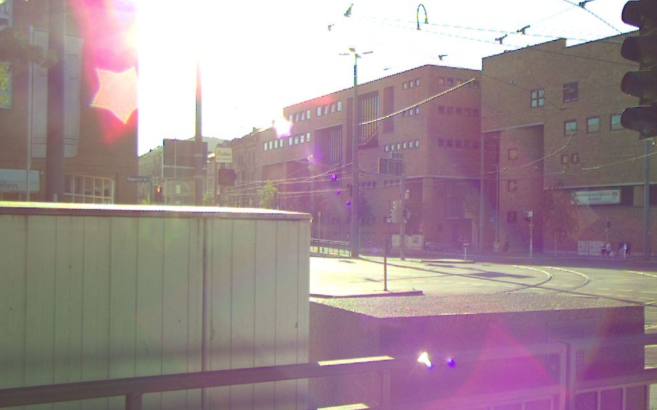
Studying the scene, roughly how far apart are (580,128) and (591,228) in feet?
31.5

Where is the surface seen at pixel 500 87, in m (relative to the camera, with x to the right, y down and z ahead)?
(19.02, -12.44, 74.69)

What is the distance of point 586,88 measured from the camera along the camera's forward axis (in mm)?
66129

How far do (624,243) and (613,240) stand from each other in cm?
149

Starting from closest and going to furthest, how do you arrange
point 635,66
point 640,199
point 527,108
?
point 635,66 < point 640,199 < point 527,108

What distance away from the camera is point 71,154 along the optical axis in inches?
1067

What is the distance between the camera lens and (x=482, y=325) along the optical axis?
37.1ft

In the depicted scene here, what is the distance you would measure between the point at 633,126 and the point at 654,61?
503 millimetres

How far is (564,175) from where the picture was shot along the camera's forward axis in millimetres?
67758

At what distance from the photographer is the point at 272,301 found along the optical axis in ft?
48.2

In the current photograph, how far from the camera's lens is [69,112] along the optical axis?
2259 cm

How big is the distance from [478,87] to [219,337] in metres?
71.5

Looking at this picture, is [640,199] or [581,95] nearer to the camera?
[640,199]

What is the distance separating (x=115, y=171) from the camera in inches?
1096

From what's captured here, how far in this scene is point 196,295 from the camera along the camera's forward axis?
16305mm

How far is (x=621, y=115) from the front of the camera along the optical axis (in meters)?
5.17

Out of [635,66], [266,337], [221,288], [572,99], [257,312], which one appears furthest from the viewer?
[572,99]

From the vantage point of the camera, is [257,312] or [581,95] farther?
[581,95]

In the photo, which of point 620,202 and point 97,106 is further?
point 620,202

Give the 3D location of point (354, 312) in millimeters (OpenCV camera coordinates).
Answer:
(508, 1965, 12840)

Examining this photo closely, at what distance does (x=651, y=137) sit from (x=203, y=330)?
7410 mm

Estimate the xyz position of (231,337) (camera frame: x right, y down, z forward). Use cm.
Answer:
(-144, 190, 1017)

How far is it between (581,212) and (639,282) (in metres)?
47.9
